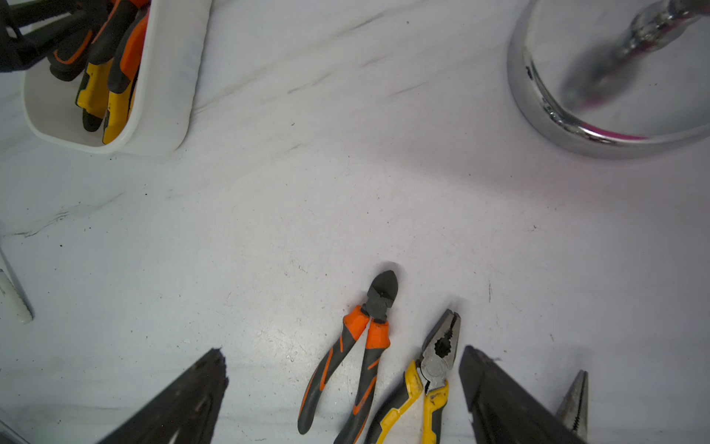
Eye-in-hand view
> What's the distance from the claw tips to the white storage box seen at 154,131? Reply in plain English.
Measured from the fingertips, the white storage box seen at 154,131 is 0.266 m away.
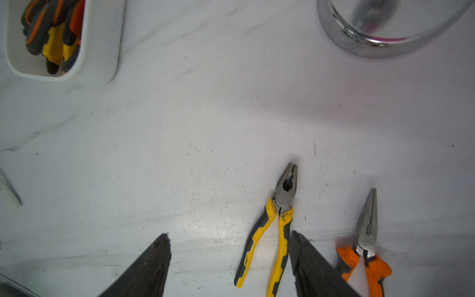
> What's the distance from the claw tips to the white storage box seen at 93,70? Reply in plain English.
Measured from the fingertips, the white storage box seen at 93,70 is 0.301 m away.
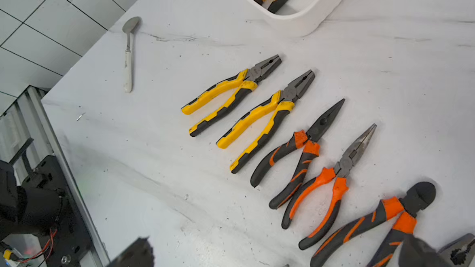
> What's the distance from the claw tips to the yellow-and-black pliers seen at 247,77? Reply in plain English.
Measured from the fingertips, the yellow-and-black pliers seen at 247,77 is 0.343 m away.
